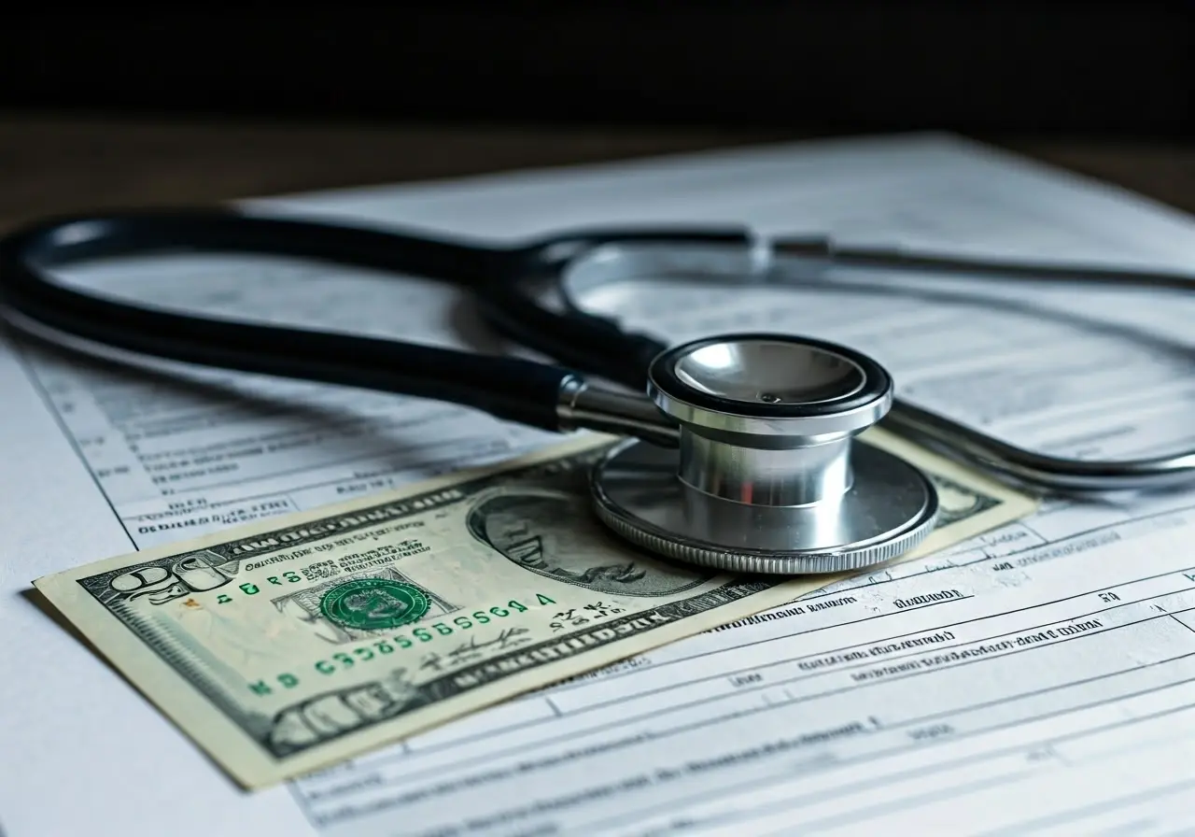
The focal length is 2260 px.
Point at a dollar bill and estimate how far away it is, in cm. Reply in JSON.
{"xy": [421, 609], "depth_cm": 31.8}
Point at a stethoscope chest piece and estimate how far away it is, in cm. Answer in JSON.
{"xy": [766, 461], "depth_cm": 32.9}
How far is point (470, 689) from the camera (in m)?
0.297
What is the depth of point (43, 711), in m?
0.294
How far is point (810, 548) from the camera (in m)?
0.323
